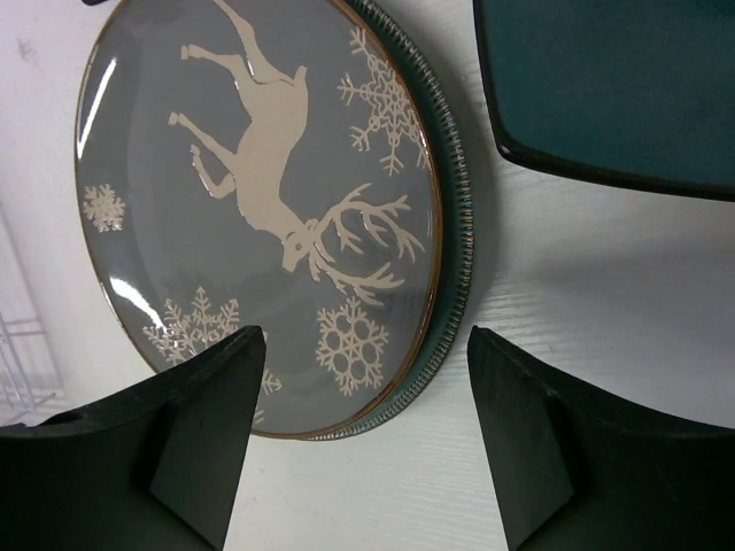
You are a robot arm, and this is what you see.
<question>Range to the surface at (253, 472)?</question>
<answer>28.5 centimeters</answer>
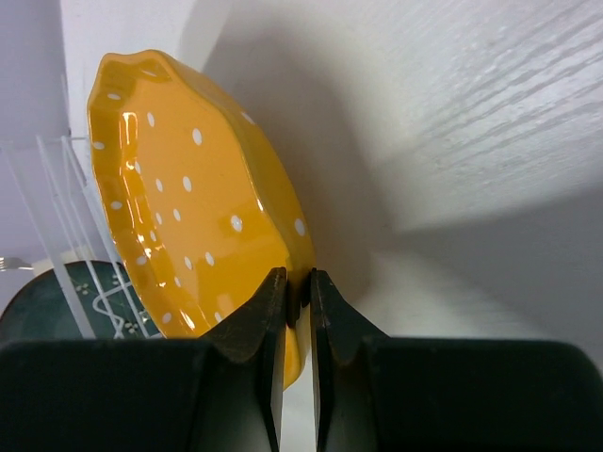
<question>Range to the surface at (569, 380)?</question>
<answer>3.1 centimeters</answer>
